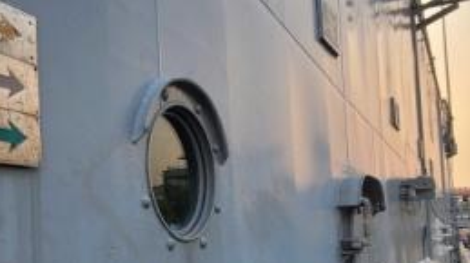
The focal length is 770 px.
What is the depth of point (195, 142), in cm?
213.1
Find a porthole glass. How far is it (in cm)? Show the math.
Location: (180, 155)
Opposite edges: (173, 80), (187, 240)
Size in the image = sqrt((187 - 173)^2 + (240 - 80)^2) = 161 px
True size ≈ 42.6 cm
Depth = focal length * true size / size in the image = 770 * 42.6 / 161 = 203.7 cm
